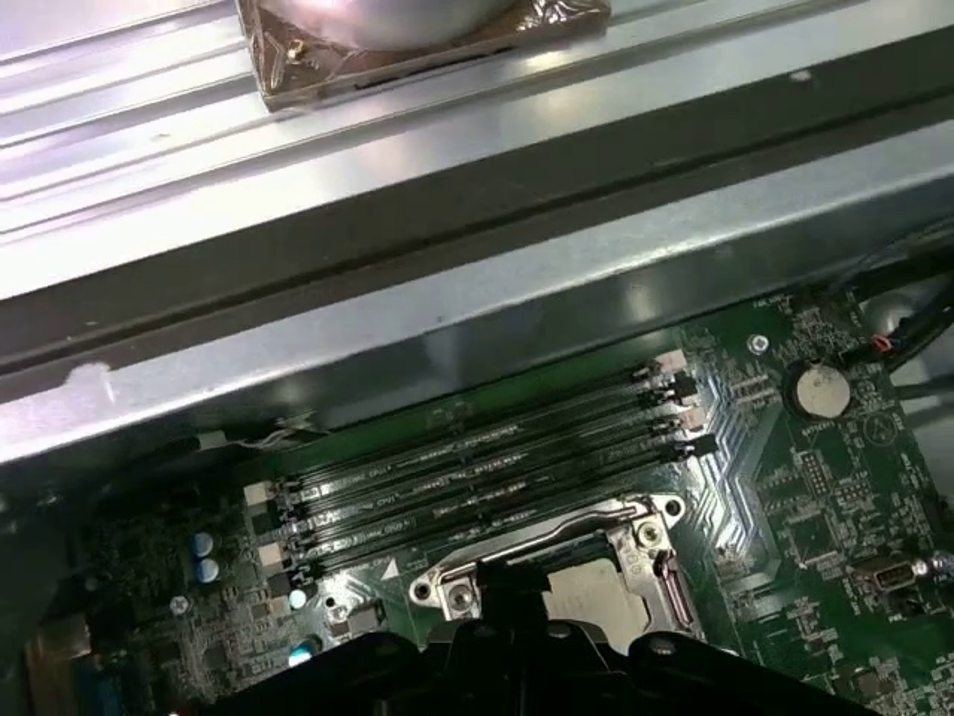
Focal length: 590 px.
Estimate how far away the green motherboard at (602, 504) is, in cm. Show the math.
Real size ≈ 29.2 cm
Edges: (145, 504), (944, 504)
Apparent size = 944 − 145 = 799 px
Distance from the camera = focal length × real size ÷ apparent size = 590 × 29.2 ÷ 799 = 21.6 cm
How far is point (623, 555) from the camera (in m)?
0.21
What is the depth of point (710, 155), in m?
0.07
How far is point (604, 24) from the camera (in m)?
0.27
